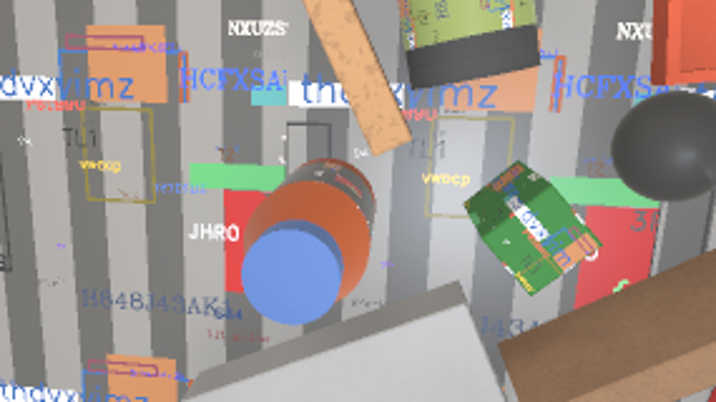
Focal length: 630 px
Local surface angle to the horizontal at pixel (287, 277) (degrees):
0
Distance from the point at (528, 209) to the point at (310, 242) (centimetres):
8.2
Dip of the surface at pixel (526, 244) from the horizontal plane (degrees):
0
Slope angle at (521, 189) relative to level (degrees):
90
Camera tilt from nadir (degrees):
12
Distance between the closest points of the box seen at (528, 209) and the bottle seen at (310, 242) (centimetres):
3.8
